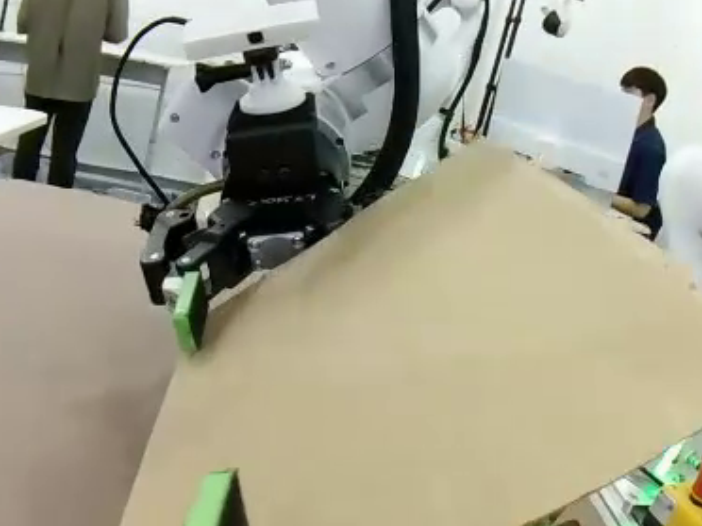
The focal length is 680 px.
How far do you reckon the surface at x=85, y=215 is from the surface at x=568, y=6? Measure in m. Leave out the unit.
2.569
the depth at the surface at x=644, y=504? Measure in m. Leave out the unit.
0.679
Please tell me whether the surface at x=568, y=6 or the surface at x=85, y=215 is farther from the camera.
surface at x=568, y=6
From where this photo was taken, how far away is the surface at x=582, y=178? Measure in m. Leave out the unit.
2.459
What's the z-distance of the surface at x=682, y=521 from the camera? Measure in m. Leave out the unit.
0.611
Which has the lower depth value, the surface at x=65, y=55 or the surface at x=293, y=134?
surface at x=293, y=134
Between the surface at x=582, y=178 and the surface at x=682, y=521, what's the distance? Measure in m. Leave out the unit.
2.007
